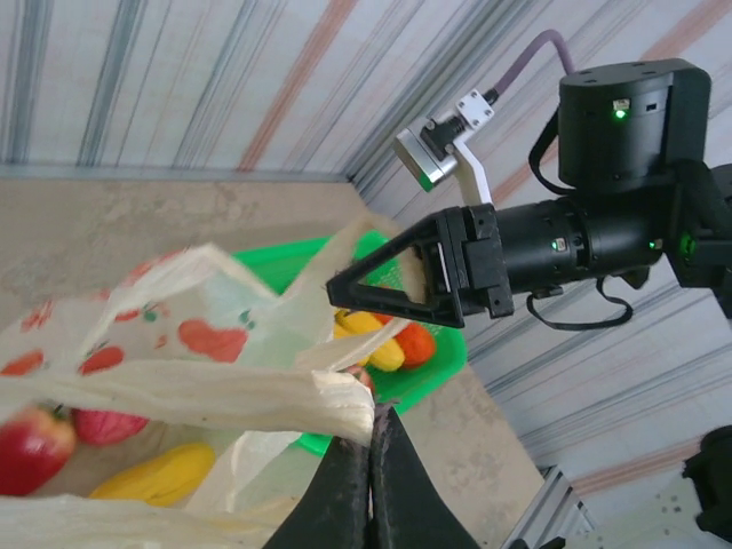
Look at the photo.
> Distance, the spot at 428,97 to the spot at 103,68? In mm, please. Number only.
588
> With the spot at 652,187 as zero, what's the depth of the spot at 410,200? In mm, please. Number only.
714
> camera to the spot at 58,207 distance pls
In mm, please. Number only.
543
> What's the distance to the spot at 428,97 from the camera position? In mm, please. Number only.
897
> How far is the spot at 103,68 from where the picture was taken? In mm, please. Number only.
525
